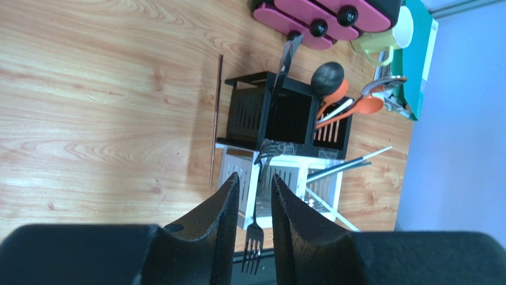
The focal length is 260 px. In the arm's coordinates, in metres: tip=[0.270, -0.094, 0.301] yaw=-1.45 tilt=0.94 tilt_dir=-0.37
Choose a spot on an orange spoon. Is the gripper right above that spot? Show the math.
Orange spoon: at (336, 96)
Going straight down, the gripper lands at: (151, 143)
Error right in the image ≈ 0.220 m
Error up in the image ≈ 0.072 m
Image right, in the arm's axes = (cos(yaw), sin(yaw)) = (cos(-1.45), sin(-1.45)) = (0.121, -0.993)
Image up, in the arm's axes = (-sin(yaw), cos(yaw)) = (0.993, 0.121)
Move = error right × image right + error up × image up = 0.220 × (0.121, -0.993) + 0.072 × (0.993, 0.121) = (0.098, -0.210) m
New position = tip + move = (0.270, -0.094) + (0.098, -0.210) = (0.368, -0.304) m
Length of the move = √(0.098² + (-0.210)²) = 0.232 m
Lined up (within 0.02 m)? 0.232 ≥ 0.02, so no
